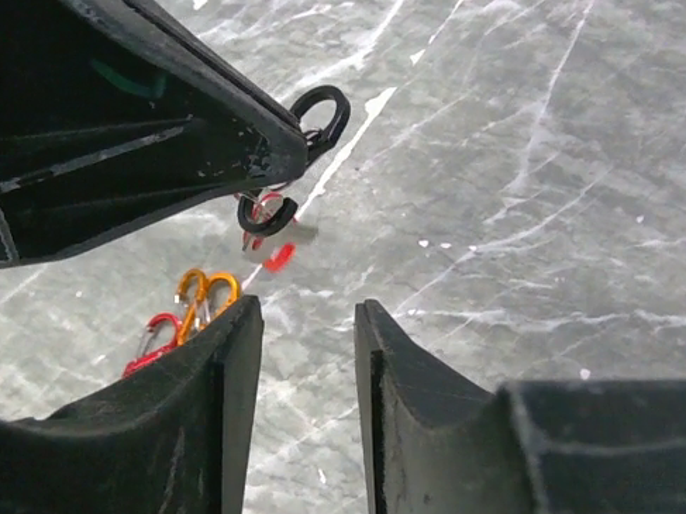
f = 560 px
- For this image, determine the depth of pixel (x=585, y=33). In cm, please. Leave out the unit.
= 29.2
- Along the viewing direction, how far away is pixel (x=152, y=51), in cm? Leave out the unit.
= 11.0
- What's nearer the camera in this picture, pixel (x=657, y=286) or pixel (x=281, y=234)?
= pixel (x=657, y=286)
